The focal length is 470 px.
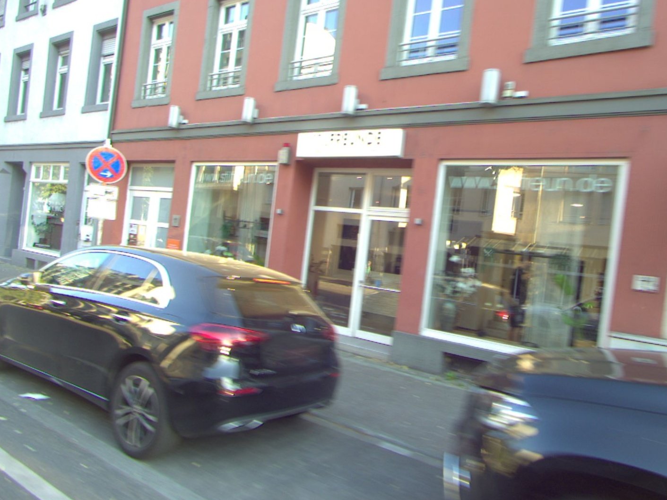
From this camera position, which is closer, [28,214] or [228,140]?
[228,140]

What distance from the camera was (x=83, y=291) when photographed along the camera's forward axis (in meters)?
4.20

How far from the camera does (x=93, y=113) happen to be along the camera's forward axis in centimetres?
1273

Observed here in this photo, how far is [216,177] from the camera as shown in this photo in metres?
11.1

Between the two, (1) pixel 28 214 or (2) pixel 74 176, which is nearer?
(2) pixel 74 176

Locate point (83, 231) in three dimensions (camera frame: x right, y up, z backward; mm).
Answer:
(-6493, 438, -12832)

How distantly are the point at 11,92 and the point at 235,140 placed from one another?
1072cm

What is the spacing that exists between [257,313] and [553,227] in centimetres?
496

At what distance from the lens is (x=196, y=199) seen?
1044cm

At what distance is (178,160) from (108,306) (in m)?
7.32

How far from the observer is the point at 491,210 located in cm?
1057

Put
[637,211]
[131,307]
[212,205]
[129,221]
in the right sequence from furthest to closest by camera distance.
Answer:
[129,221] > [212,205] > [637,211] > [131,307]

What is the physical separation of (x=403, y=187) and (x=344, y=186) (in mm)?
1549

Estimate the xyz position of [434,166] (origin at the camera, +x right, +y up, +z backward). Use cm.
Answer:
(149, 119, -685)

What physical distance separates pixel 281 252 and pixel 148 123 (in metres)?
5.18

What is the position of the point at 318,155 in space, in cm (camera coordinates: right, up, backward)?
(-23, 153, -798)

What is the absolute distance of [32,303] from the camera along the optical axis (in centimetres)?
447

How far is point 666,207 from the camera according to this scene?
199 inches

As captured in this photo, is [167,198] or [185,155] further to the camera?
[167,198]

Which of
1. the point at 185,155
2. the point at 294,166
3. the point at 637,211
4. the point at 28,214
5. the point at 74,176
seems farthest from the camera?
the point at 28,214

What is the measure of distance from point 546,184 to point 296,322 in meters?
4.91

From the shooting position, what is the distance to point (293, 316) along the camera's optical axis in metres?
3.70

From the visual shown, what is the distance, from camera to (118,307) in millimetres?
3721
